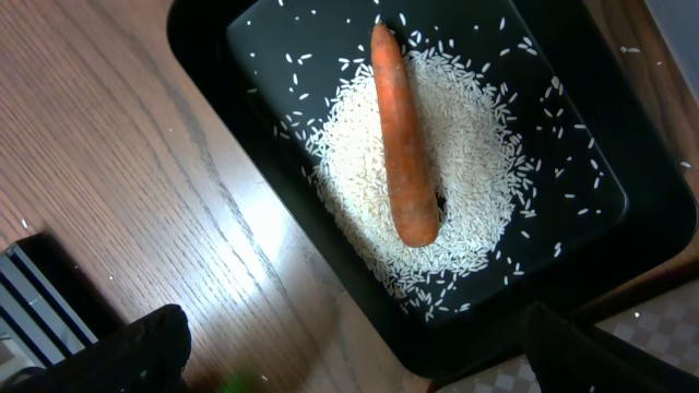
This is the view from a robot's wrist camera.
How wide is the carrot where the fingers would close on it?
22 mm
length the carrot please
a) 128 mm b) 217 mm
a)
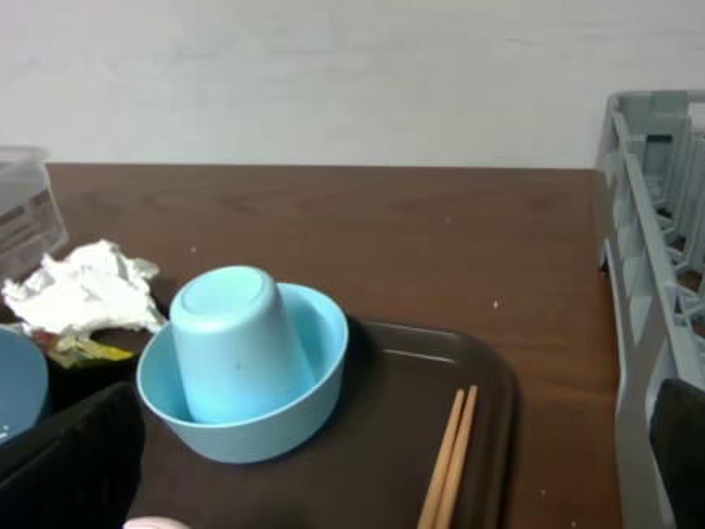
How wide is the pale blue-white cup where the fingers would close on it?
a) 485 mm b) 120 mm c) 60 mm d) 241 mm
c)
